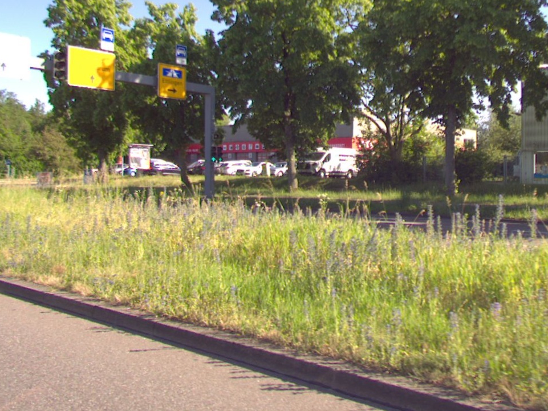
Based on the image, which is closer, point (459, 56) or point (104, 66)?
point (459, 56)

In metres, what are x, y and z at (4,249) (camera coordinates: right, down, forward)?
(-3.90, 0.60, 9.02)

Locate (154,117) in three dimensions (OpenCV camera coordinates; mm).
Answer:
(-7945, -5851, 39652)

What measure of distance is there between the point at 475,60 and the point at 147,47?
24.7 meters

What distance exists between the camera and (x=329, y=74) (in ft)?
93.8

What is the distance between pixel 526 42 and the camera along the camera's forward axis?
70.1 ft

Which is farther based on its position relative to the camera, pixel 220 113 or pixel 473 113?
pixel 220 113

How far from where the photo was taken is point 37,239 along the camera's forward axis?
9.02m

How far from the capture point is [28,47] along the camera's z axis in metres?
23.6

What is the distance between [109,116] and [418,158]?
2128cm

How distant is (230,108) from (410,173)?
13060mm

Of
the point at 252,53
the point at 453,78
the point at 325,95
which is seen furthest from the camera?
the point at 252,53

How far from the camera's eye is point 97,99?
4184cm

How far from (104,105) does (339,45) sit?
16192mm

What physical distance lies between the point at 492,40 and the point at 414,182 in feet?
50.2

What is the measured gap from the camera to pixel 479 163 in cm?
3173

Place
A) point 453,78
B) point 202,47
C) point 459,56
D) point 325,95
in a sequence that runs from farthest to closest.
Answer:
point 202,47, point 325,95, point 453,78, point 459,56

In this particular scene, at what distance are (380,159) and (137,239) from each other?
29898 millimetres

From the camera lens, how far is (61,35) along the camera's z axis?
44251 mm

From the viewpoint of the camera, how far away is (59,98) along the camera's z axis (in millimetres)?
44193

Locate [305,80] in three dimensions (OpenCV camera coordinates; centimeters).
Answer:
(172, -645, 2980)

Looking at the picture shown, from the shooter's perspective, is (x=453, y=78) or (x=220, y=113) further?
(x=220, y=113)

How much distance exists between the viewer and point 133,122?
43843mm
